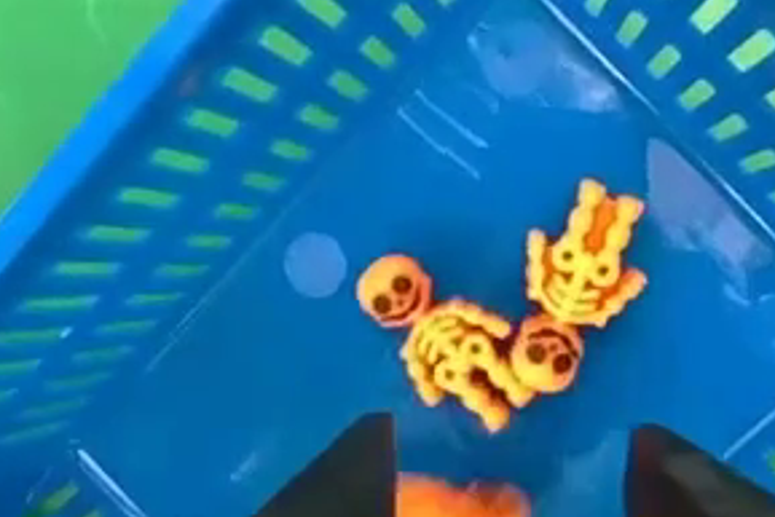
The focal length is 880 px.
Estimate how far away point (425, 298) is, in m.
0.144
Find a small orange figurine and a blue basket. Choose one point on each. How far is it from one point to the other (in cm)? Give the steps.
Small orange figurine: pixel (580, 285), depth ≈ 13.6 cm
Blue basket: pixel (510, 14), depth ≈ 13.9 cm
Offset in the image plane ≈ 4.5 cm
Depth offset = 13.9 - 13.6 = 0.3 cm
Total distance = √(offset in the image plane² + depth offset²) = √(4.5² + 0.3²) = 4.5 cm
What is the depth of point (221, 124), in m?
0.113
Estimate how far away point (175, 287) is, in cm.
14.4
